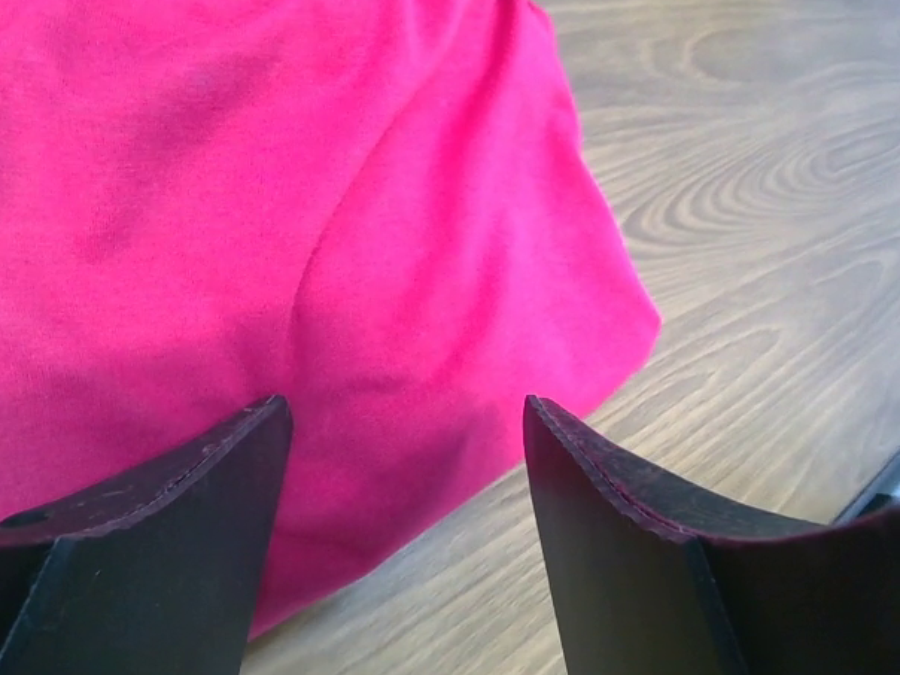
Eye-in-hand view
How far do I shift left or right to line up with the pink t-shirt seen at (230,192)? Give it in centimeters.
4.4 cm to the left or so.
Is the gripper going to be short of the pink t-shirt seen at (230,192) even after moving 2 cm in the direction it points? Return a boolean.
True
